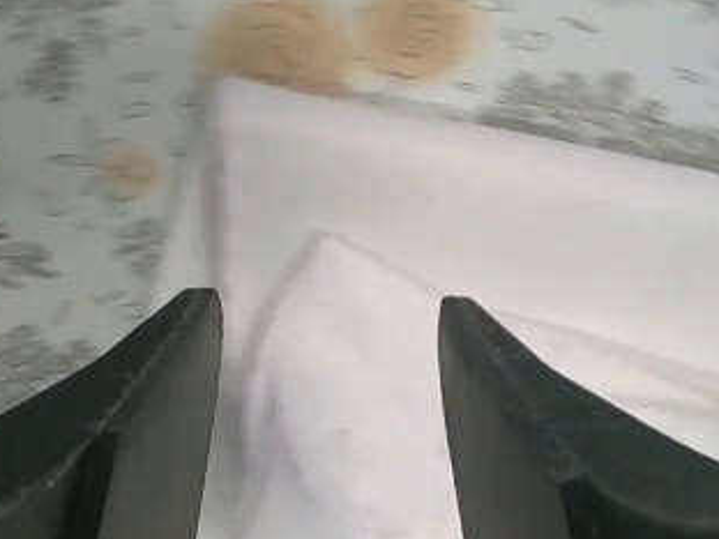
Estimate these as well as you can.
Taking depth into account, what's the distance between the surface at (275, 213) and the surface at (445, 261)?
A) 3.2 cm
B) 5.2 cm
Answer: B
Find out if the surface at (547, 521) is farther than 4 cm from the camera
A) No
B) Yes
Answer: B
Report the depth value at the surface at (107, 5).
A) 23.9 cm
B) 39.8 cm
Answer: A
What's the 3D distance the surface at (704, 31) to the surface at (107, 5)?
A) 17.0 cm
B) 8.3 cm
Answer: A
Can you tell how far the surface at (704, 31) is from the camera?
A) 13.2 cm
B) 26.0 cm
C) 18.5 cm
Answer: B
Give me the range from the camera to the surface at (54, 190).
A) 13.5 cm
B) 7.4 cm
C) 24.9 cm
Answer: C
